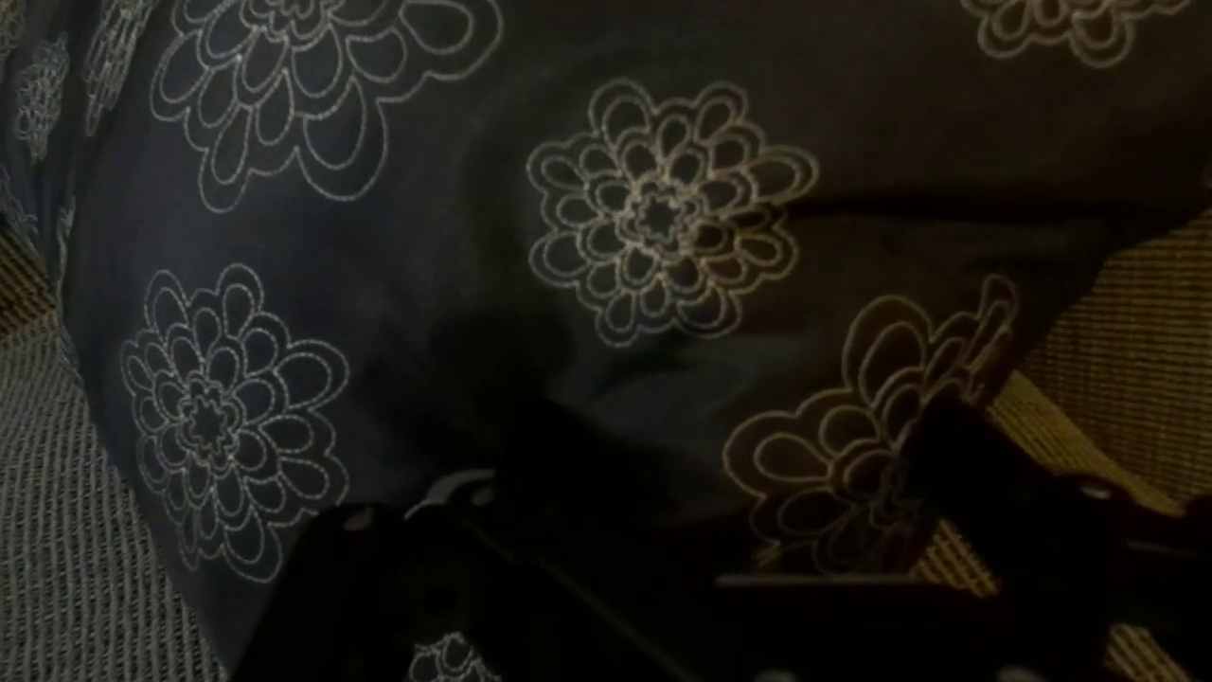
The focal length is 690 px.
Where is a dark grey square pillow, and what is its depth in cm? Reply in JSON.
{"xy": [663, 209], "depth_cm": 12.5}
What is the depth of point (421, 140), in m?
0.137
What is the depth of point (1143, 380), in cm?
33.7
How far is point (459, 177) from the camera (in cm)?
13.4
